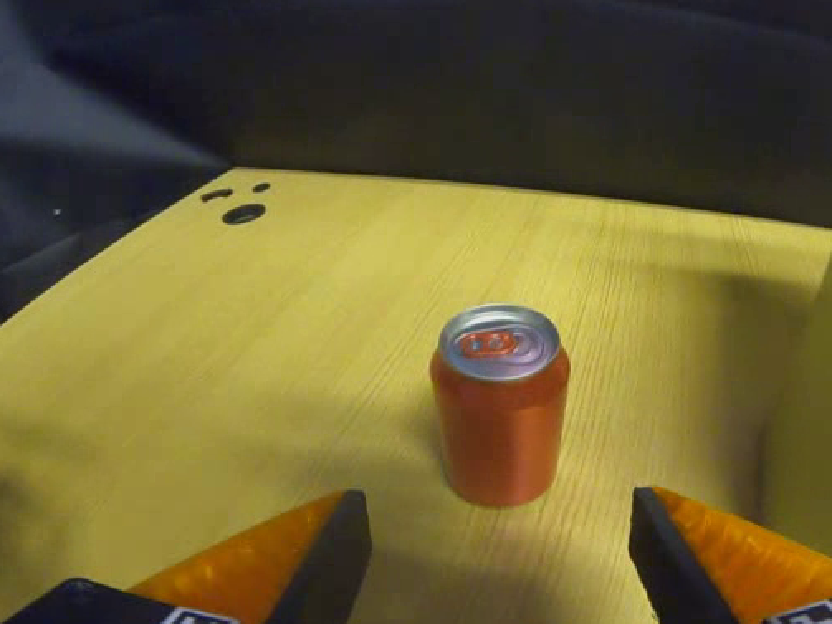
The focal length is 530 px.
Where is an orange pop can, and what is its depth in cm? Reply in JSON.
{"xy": [503, 366], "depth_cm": 21.8}
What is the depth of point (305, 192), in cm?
66.3
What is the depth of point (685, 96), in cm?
45.1
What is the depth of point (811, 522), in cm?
17.7
